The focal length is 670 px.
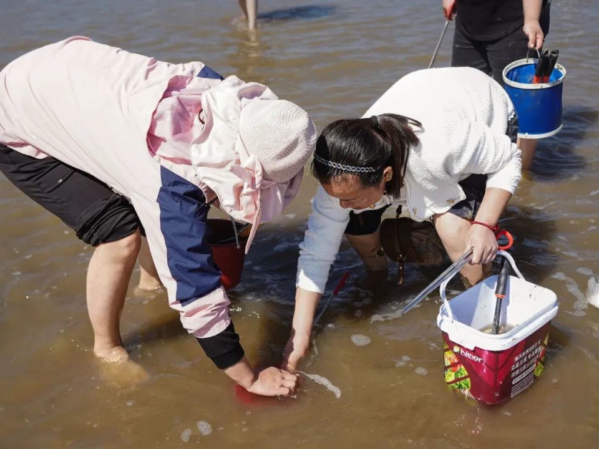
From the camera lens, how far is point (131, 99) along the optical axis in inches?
89.0

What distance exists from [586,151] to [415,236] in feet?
6.54

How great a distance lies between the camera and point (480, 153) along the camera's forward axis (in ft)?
8.48

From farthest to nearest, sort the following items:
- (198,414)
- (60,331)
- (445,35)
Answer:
(445,35)
(60,331)
(198,414)

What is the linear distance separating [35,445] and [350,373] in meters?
1.24

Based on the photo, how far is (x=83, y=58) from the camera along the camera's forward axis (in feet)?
7.93

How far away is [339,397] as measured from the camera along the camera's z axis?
266cm

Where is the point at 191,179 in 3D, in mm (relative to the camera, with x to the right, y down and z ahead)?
(-349, -144, 2174)

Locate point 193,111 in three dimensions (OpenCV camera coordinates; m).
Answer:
(-0.36, -0.38, 2.28)

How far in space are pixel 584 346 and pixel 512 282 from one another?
47 cm

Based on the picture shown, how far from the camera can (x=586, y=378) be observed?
2.64 meters

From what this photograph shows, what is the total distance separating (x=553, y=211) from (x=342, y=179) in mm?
1968

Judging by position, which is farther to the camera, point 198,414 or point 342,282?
point 342,282

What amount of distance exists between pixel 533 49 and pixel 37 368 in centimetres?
312

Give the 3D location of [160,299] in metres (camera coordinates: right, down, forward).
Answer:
(-0.68, 0.37, 3.31)

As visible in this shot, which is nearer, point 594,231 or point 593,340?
point 593,340

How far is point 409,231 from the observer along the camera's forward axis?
3.09 metres

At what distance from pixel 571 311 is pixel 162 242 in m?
1.89

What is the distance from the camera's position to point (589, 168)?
423 centimetres

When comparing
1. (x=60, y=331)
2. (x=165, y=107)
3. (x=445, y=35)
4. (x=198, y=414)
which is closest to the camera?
(x=165, y=107)

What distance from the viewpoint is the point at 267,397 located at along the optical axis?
266cm

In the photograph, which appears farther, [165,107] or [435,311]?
[435,311]

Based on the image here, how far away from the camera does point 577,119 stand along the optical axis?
4832 millimetres
